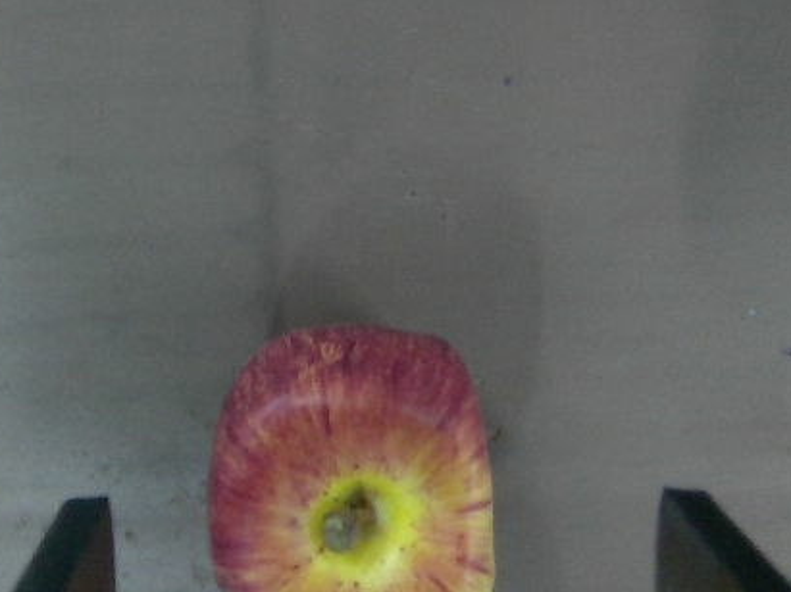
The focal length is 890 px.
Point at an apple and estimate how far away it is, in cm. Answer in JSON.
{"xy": [351, 491], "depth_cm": 17.2}
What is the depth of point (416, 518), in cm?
17.0
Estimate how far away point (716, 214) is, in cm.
22.8
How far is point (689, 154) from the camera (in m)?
0.227
